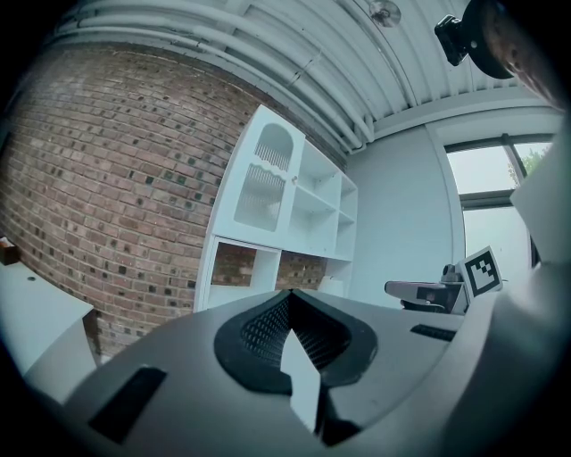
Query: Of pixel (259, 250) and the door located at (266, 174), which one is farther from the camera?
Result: pixel (259, 250)
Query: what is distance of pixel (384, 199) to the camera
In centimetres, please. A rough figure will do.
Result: 120 centimetres
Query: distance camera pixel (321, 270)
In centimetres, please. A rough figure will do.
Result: 121 centimetres
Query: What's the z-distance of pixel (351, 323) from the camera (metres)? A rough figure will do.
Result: 0.06 metres
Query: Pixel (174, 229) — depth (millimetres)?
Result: 567 millimetres
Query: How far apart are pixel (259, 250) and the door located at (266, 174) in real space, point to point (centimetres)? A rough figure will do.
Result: 40 centimetres
